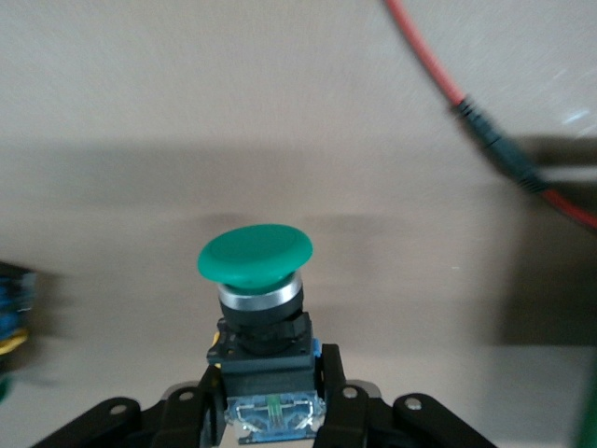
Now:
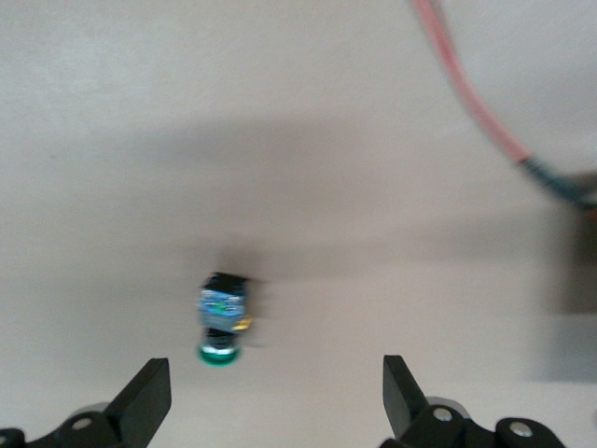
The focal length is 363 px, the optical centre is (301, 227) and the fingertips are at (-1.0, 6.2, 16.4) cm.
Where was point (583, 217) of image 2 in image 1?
[529, 202]
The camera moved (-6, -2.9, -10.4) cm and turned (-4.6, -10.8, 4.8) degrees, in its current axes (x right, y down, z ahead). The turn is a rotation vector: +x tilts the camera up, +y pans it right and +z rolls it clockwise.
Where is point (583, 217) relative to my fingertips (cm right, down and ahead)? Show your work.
Same point in image 1: (529, 202)
Lens distortion: small
Corrected for the turn = (529, 202) rotated by (4.6, 10.8, -4.8) degrees = (637, 141)
Shift in y = 141 - 217 = -76 px
Pixels from centre = 141 - 227 = -86 px
Depth = (focal length * move down - pixels from centre * move ahead) / shift = (363 * (-2.9) - (-86) * (-10.4)) / (-76) = (-1052.7 - 894.4) / (-76) = -1947.1 / (-76) = 25.6 cm
Right of the camera: about 20.2 cm
Down from the camera: about -0.8 cm
From the fingertips = (right, down, depth) - fingertips = (20.2, -0.8, 25.6) - (-1.0, 6.2, 16.4) = (21.2, -7.0, 9.2) cm
Would closing now pinch that exact spot? no
